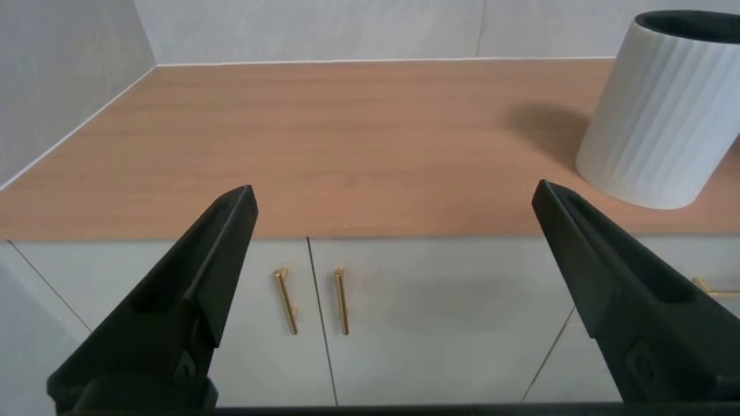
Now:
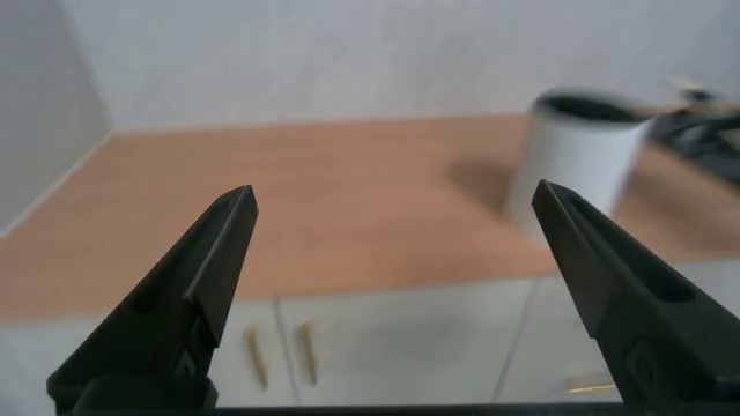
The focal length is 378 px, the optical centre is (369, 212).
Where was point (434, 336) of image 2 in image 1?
[479, 296]
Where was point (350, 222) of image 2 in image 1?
[395, 163]
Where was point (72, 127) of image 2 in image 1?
[113, 56]
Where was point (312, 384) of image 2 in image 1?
[345, 333]
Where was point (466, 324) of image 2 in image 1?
[517, 285]
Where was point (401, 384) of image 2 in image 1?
[438, 344]
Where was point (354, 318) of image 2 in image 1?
[392, 267]
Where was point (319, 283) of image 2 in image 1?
[357, 223]
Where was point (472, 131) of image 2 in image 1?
[537, 76]
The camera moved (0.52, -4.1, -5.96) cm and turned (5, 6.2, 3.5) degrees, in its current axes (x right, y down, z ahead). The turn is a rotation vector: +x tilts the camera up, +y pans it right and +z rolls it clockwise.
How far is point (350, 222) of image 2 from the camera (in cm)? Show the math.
Same point in image 1: (395, 163)
Lens distortion: small
Corrected for the turn = (395, 163) rotated by (-5, -6.2, -3.5) degrees = (352, 196)
Shift in y = 196 - 222 = -26 px
Pixels from centre = 196 - 212 = -16 px
Depth = (focal length · move down - pixels from centre · move ahead) / shift = (378 · (-4.1) - (-16) · (-5.96)) / (-26) = (-1549.8 - 95.36) / (-26) = -1645.16 / (-26) = 63.3 cm
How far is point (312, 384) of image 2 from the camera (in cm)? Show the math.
Same point in image 1: (345, 333)
Lens distortion: small
Corrected for the turn = (345, 333) rotated by (-5, -6.2, -3.5) degrees = (311, 375)
Shift in y = 375 - 384 = -9 px, too small to triangulate
Depth ≈ 68.4 cm
